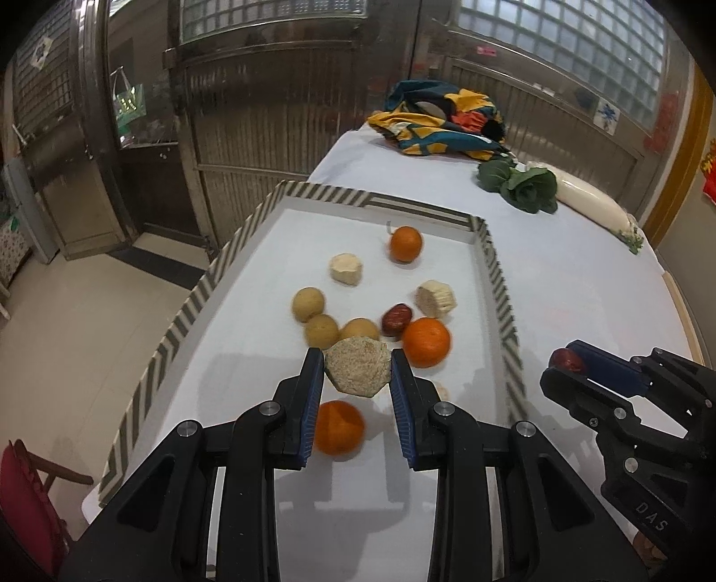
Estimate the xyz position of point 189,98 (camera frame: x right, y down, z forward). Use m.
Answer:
(-0.575, -0.674, 0.652)

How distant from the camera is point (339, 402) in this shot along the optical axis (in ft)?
0.473

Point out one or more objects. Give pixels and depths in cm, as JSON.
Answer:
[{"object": "dark red jujube", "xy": [396, 319], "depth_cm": 19.2}, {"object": "orange mandarin", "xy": [338, 427], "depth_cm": 13.0}]

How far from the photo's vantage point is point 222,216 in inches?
40.72

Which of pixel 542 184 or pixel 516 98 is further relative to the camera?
pixel 516 98

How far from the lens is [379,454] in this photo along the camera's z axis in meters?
0.144

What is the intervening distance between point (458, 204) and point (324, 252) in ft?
0.692

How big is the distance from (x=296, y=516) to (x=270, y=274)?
18.6cm

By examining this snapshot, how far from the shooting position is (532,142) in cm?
52.7

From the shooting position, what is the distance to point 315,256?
0.249 meters

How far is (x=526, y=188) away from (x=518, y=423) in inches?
18.09

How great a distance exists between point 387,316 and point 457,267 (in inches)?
4.27

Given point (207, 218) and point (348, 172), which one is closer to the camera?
point (348, 172)

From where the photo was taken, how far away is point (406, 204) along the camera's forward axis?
10.75 inches

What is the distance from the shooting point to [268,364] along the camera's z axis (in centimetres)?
17.6

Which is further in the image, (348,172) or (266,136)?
(266,136)

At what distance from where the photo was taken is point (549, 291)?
252 mm

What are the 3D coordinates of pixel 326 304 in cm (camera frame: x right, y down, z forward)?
(-2.2, 0.9, 21.5)
